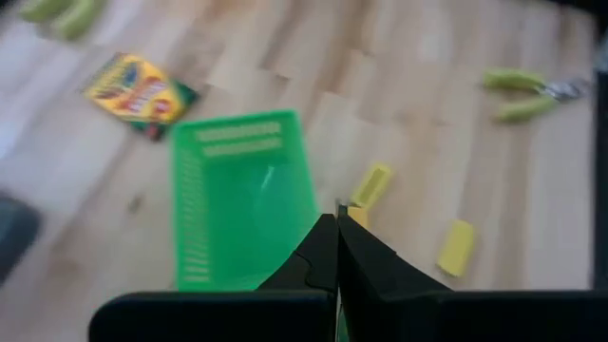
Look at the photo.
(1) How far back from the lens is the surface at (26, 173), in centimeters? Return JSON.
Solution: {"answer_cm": 30.1}
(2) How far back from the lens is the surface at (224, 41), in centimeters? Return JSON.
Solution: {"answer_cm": 37.4}
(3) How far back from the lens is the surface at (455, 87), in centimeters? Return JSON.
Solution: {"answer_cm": 37.4}
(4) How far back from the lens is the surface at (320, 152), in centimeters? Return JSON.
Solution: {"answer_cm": 33.1}
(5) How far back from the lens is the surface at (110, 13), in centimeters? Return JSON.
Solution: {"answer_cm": 37.6}
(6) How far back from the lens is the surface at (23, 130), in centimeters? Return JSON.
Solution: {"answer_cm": 31.6}
